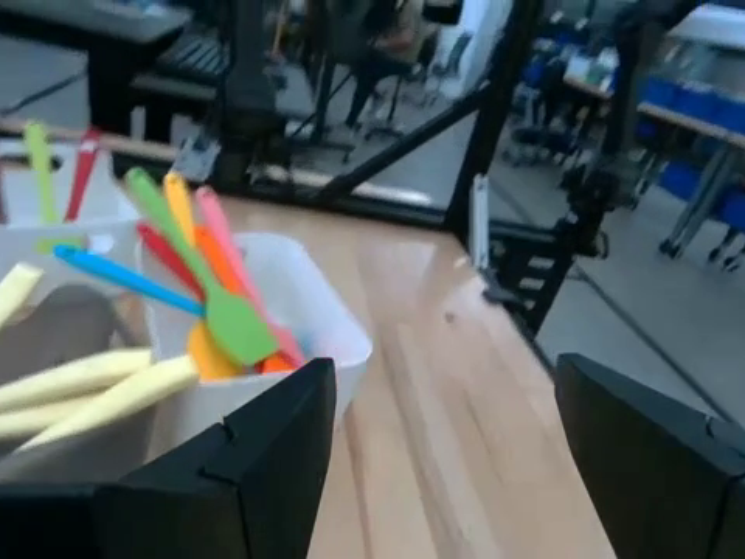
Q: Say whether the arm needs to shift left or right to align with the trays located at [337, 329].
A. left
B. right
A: A
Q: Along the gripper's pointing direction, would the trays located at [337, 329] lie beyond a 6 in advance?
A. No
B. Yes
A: B
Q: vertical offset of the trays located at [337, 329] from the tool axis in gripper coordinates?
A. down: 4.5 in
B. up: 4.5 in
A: A
